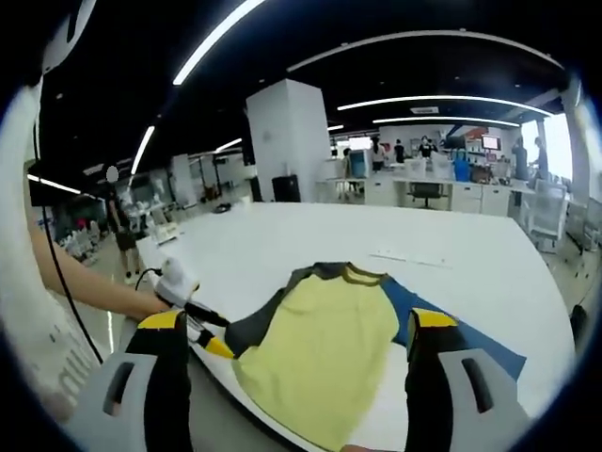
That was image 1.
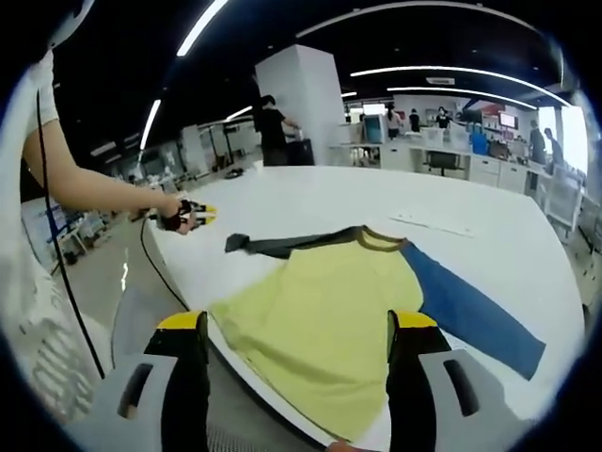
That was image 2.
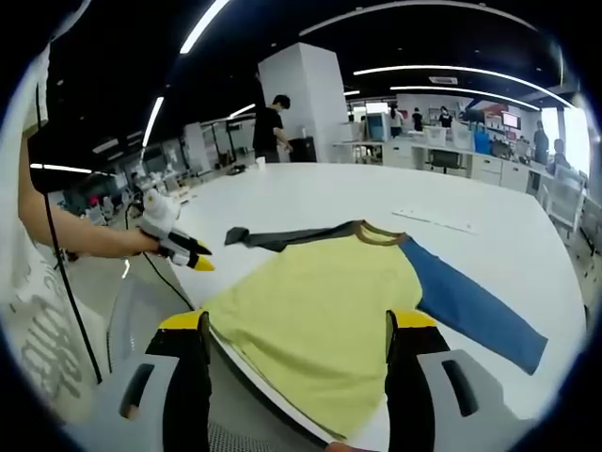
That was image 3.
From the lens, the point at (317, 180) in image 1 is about 319.0 centimetres away.
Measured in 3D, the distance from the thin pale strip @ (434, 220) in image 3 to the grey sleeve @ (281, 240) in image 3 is 45.8 centimetres.
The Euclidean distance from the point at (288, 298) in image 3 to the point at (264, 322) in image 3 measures 6.6 centimetres.
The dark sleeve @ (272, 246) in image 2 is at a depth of 55.0 centimetres.
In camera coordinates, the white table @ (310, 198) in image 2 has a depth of 85.0 centimetres.
